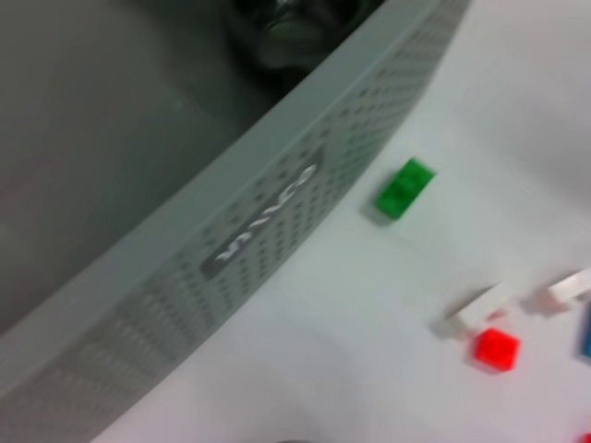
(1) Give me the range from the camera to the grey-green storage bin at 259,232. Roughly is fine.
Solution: It's about 8 in away.
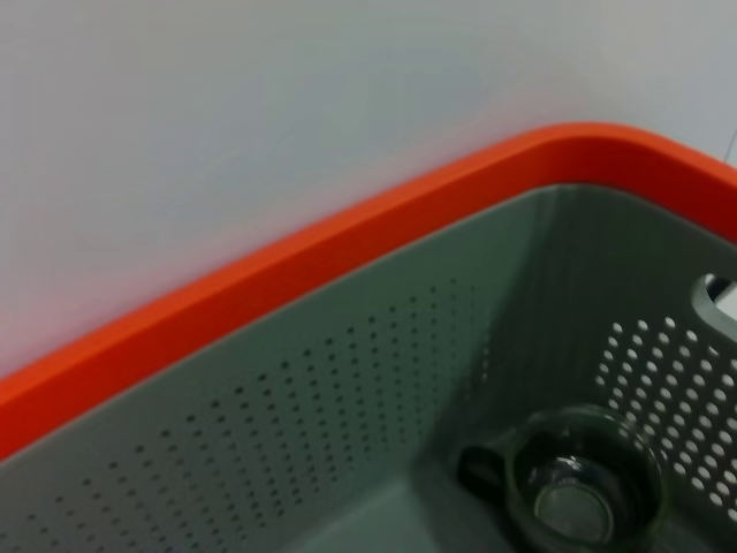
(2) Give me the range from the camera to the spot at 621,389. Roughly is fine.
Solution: It's about 14 in away.
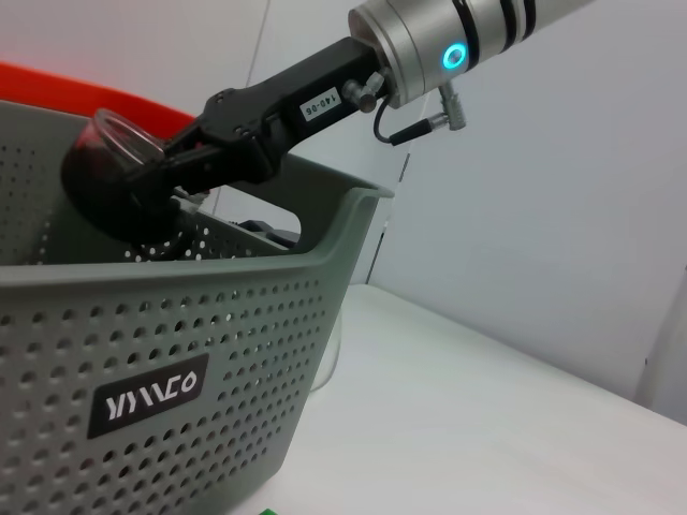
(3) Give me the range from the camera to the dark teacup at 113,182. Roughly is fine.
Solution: It's about 15 in away.
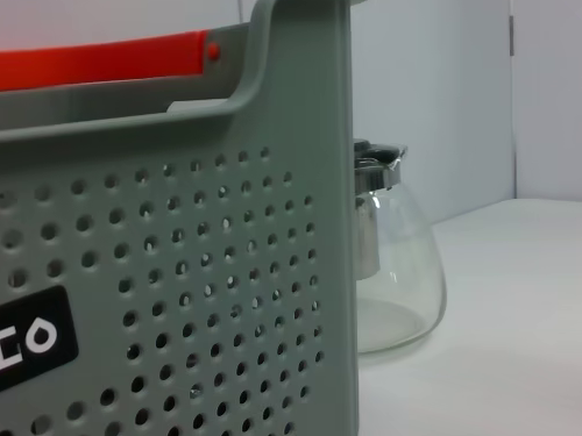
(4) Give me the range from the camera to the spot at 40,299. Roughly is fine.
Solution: It's about 7 in away.
